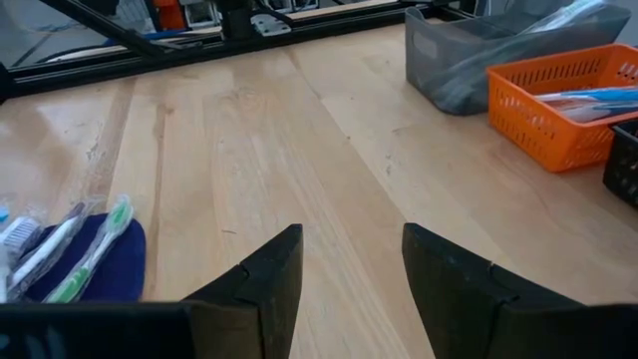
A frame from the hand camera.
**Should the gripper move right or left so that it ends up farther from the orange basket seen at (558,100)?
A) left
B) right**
A

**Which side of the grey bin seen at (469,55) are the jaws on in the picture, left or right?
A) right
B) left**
B

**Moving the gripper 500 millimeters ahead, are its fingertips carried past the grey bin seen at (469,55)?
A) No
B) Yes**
B

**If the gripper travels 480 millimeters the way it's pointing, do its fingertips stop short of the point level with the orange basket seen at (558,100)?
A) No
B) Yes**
A

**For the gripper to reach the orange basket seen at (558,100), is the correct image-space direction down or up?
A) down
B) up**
B

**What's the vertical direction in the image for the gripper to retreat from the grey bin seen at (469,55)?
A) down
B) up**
A

